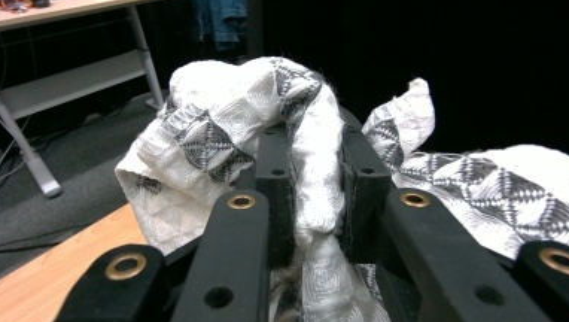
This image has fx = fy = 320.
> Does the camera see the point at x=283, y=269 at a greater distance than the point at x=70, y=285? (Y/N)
N.
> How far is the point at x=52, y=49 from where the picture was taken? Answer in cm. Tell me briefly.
Maybe 165.4 cm.
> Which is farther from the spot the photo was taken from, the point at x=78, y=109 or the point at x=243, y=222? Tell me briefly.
The point at x=78, y=109 is the more distant one.
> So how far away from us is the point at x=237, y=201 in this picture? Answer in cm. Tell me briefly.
7.5 cm from the camera.
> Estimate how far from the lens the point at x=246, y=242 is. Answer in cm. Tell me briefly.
I'd say 6.2 cm.
